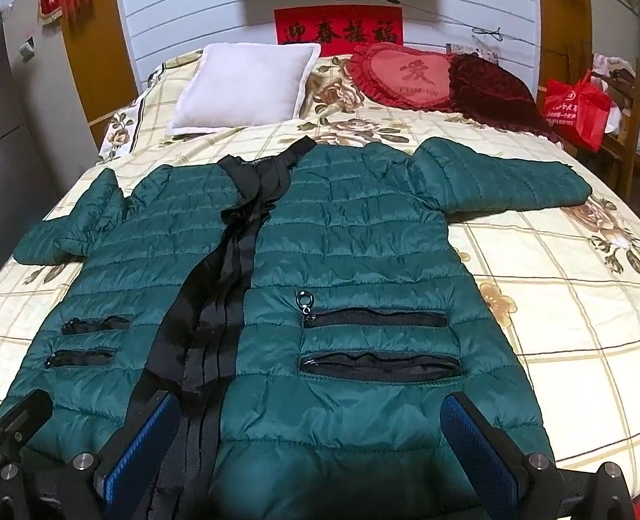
**Question:** Taking 0.6 metres as the threshold, is the black placket located at (213, 312) beyond it from the camera?
**Answer:** No

**Question:** How far is the spot at pixel (394, 108) from me, looking through this camera? [m]
**Answer:** About 1.009 metres

**Question:** Camera distance of the spot at pixel (311, 365)? [m]
**Answer:** About 0.198 metres

